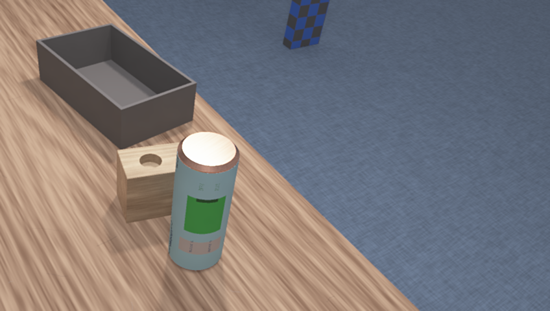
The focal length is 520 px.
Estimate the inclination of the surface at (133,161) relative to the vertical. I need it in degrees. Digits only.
90
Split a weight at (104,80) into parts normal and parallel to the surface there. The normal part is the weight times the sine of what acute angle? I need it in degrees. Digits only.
90
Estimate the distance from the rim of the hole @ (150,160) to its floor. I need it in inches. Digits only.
0.4
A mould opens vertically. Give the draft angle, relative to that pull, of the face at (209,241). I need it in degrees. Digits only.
0
